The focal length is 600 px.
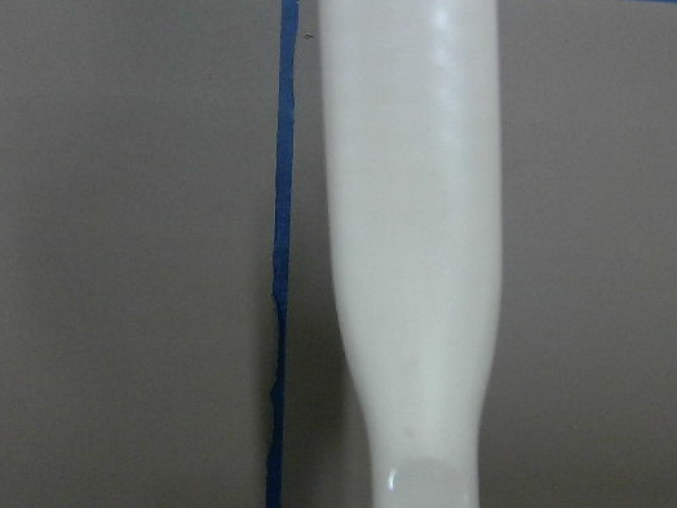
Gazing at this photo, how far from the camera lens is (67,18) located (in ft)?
1.170

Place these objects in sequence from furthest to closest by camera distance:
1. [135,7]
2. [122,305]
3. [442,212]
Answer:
1. [122,305]
2. [135,7]
3. [442,212]

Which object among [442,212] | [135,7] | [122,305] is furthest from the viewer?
[122,305]

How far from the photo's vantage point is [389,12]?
124mm

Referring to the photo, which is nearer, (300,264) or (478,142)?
(478,142)

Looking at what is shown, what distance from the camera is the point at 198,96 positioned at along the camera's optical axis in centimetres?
36.3

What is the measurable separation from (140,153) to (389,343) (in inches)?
11.28

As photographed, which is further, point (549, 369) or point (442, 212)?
point (549, 369)

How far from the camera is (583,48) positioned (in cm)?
36.0

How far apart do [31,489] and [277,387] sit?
0.573 feet

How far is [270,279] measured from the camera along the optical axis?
14.90 inches

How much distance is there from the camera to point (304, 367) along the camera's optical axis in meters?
0.386

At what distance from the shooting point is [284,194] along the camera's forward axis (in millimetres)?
371

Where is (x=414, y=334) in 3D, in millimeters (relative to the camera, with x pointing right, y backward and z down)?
(16, -123, 17)

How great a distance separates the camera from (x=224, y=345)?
0.384m

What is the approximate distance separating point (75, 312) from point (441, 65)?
326 millimetres

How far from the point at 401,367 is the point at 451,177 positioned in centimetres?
4.1

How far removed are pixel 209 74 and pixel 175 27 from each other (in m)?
0.032

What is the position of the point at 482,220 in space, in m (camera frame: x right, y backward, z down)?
(0.031, -0.126, -0.007)

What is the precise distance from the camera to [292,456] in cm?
39.4

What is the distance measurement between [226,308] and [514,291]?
0.185 meters

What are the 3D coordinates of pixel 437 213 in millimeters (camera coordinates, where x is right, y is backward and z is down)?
(20, -122, -8)

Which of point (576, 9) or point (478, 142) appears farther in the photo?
point (576, 9)
